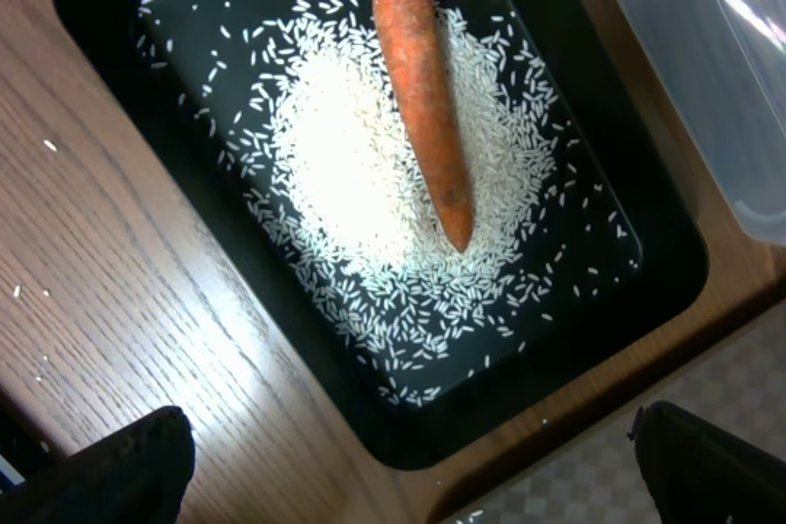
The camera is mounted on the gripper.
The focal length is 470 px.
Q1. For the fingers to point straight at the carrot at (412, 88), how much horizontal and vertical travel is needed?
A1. I'd say 0.1 cm right and 4.9 cm up.

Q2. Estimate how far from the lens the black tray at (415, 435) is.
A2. Depth: 25.1 cm.

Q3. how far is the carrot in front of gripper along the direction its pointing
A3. Estimated 15.6 cm.

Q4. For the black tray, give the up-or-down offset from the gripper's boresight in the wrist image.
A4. Estimate: 12.1 cm down.

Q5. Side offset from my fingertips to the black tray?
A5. 0.3 cm right, roughly.

